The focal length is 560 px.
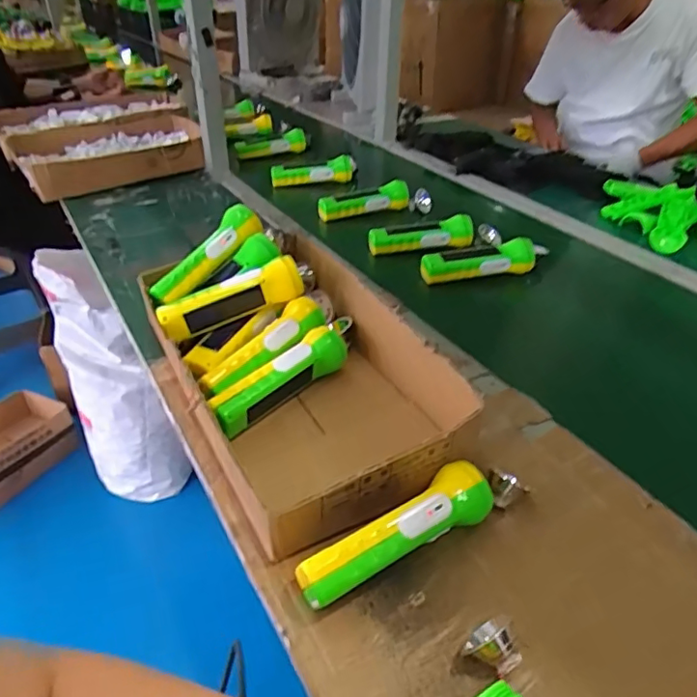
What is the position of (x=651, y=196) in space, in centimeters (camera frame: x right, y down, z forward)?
(54.4, -27.3, 100.0)

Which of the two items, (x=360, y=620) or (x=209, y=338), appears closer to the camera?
(x=360, y=620)

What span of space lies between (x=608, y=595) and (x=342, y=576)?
0.690ft

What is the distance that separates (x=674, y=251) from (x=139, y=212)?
92.0 centimetres

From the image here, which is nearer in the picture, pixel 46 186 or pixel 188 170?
pixel 46 186

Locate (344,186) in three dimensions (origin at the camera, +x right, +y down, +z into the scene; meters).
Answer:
(-0.009, -0.348, 1.199)

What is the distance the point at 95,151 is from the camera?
121.7 cm

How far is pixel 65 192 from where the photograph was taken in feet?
3.417

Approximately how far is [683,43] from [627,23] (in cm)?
15.3

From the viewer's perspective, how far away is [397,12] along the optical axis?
50.72 inches

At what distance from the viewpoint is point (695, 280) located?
0.838 metres

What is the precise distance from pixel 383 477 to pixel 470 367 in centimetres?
24.5

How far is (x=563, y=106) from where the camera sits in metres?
1.732

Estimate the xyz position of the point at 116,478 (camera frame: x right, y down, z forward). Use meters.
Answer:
(-0.548, 0.306, 1.314)

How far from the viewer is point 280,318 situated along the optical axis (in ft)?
2.042

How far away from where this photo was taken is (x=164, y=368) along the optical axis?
639 mm

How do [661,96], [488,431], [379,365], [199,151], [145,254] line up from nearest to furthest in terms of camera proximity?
[488,431]
[379,365]
[145,254]
[199,151]
[661,96]

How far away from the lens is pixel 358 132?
150.2cm

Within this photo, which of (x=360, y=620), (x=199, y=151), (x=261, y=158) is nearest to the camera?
(x=360, y=620)

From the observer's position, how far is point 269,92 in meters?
1.966

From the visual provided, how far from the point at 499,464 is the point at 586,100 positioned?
151.5 cm

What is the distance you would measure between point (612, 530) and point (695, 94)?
1482 millimetres

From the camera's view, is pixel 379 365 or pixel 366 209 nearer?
pixel 379 365
